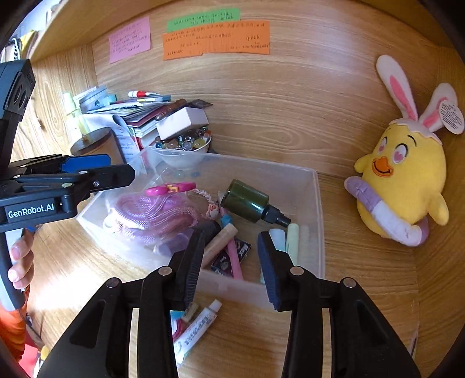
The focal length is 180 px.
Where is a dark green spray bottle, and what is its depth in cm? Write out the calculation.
Pixel: (247, 201)
Endpoints: (250, 221), (265, 193)
Apparent size = √((265 - 250)² + (221 - 193)²) = 32 px
True size ≈ 4.0 cm
Distance = focal length × true size / apparent size = 180 × 4.0 / 32 = 22.5 cm
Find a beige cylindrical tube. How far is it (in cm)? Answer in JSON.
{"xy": [219, 241], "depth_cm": 19.1}
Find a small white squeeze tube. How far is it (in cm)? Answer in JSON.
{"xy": [194, 325], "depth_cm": 13.8}
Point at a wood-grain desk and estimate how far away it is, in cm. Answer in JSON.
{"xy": [363, 279], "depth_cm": 16.5}
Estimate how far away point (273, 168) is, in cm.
22.4
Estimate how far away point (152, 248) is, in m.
0.141
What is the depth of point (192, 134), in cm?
31.3
